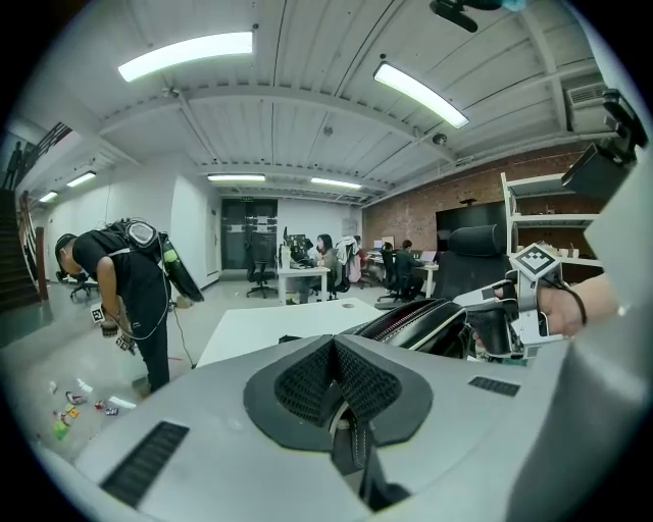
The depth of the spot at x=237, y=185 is 346cm.
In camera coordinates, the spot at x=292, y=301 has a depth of 218cm.
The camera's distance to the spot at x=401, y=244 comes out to 377cm.
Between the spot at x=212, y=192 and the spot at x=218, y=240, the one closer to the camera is the spot at x=212, y=192.
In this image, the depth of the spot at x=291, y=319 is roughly 52cm.
